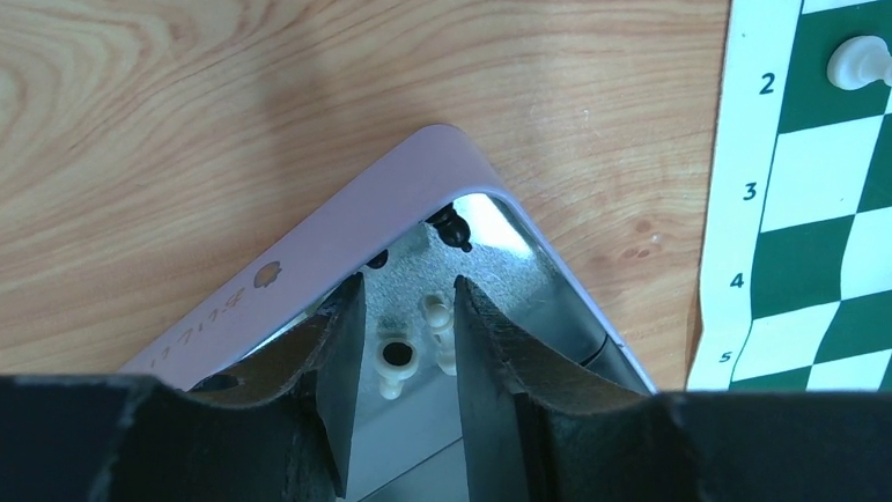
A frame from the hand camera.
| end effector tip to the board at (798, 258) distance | 0.152 metres |
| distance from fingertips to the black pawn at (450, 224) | 0.024 metres |
